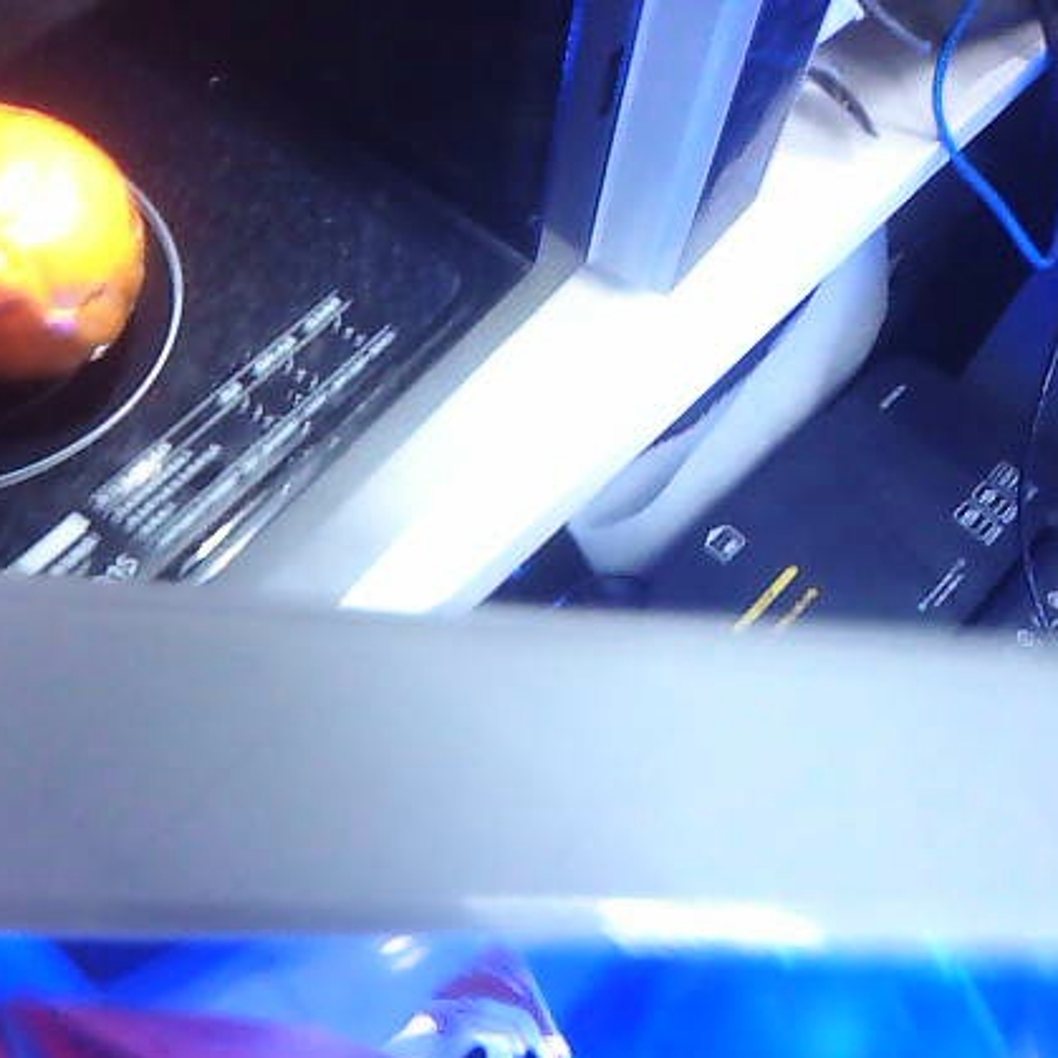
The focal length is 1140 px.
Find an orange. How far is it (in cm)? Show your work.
Location: (1, 220)
Opposite edges: (1, 104), (1, 377)
Size in the image = 377 - 104 = 273 px
True size ≈ 7.5 cm
Distance from the camera = focal length · true size / size in the image = 1140 · 7.5 / 273 = 31.3 cm
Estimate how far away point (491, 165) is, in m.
0.408
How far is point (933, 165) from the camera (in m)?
0.608
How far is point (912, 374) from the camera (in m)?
0.827
